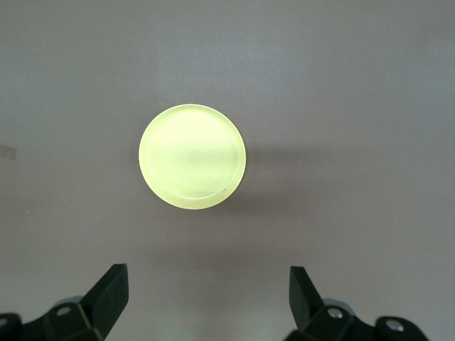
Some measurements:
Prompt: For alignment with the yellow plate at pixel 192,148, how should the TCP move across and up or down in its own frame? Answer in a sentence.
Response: Aligning the claw with the yellow plate at pixel 192,148 in the gripper's own frame takes 5.1 centimeters to the left and 6.2 centimeters up.

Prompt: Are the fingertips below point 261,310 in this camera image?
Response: No.

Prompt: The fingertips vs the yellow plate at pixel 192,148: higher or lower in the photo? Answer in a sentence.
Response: In the photo, the fingertips appear lower than the yellow plate at pixel 192,148.

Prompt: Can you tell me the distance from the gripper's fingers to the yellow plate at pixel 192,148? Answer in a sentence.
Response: The distance separating the yellow plate at pixel 192,148 from the fingertips is 34.0 centimeters.

